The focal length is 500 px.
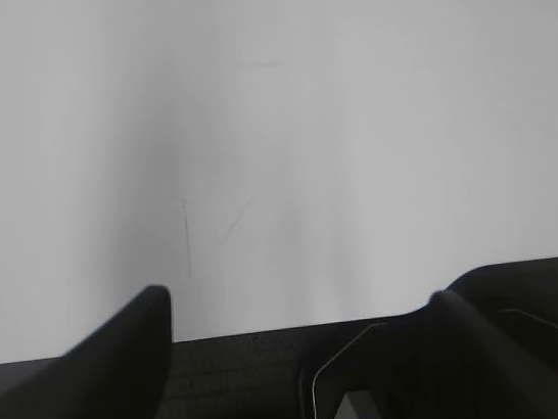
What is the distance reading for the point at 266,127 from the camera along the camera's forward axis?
34.3cm

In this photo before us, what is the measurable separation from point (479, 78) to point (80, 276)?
0.984ft

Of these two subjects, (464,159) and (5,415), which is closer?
(5,415)

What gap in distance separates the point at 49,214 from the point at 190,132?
106mm

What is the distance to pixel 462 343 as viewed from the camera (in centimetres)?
10.0

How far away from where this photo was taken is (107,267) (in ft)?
1.091

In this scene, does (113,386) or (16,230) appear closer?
(113,386)

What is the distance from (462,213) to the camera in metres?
0.332

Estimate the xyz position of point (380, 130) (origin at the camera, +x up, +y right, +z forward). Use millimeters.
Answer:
(54, 70, 341)

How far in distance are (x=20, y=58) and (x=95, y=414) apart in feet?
1.126

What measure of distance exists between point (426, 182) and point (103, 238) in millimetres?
217

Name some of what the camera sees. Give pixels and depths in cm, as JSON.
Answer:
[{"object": "tabletop", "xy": [186, 238], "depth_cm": 33.4}]

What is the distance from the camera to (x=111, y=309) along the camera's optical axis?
329mm

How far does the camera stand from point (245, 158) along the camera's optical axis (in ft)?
1.117

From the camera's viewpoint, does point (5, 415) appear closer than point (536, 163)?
Yes

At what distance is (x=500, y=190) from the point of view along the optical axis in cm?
33.4

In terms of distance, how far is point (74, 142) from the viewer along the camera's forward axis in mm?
344

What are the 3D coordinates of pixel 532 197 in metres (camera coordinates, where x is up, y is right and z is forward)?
(0.008, 0.169, 0.333)
